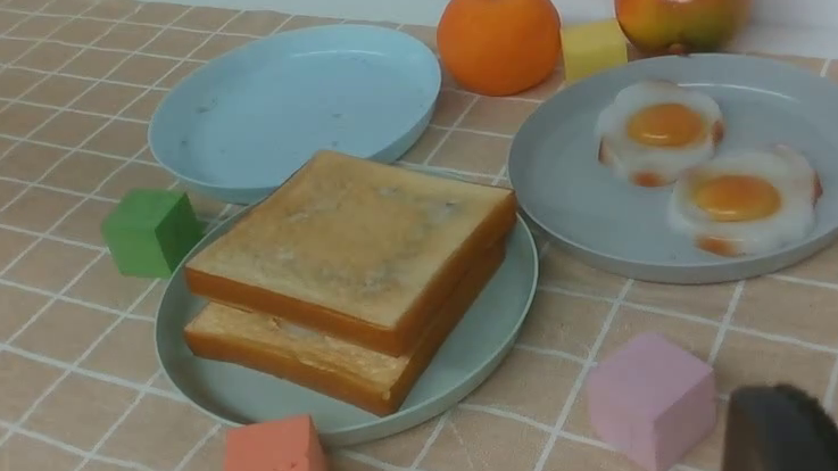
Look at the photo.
(1) Would light from a torch held at the pink cube @ [650, 385] have to travel left or right across the picture to reach the top slice @ [342, 256]?
Solution: left
(2) Suppose a light puff of air blows the pink cube @ [650, 385] slightly toward the camera's right. Do the pink cube @ [650, 385] and the top slice @ [342, 256] end up further apart or closer together?
Solution: further apart
(3) Which way should the gripper drift, right or left, to bump into the pale mint-green plate @ [237, 393]?
Solution: left
